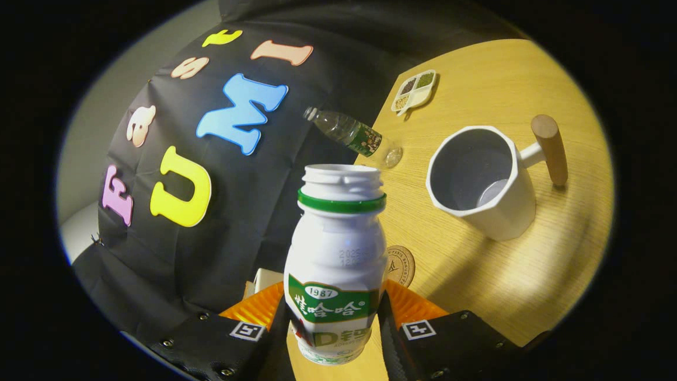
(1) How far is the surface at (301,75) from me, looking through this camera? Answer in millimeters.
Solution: 620
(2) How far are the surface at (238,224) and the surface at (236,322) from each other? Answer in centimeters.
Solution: 64.1
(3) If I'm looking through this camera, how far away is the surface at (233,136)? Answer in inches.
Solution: 23.3
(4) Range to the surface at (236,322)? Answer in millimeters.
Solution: 60
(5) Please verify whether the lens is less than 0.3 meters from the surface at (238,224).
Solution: No.
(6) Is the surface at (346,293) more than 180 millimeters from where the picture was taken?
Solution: No.
